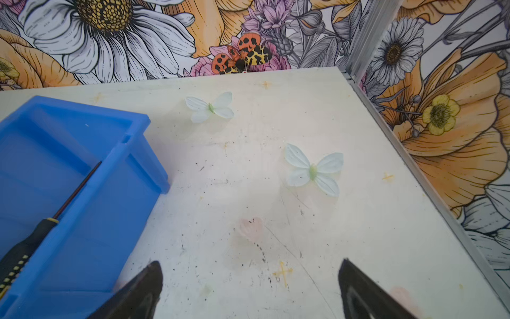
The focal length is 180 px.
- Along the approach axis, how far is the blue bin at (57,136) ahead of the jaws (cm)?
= 16.9
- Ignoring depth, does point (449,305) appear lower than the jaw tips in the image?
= yes
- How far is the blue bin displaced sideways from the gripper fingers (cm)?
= left by 26.8
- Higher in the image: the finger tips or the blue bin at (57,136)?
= the blue bin at (57,136)
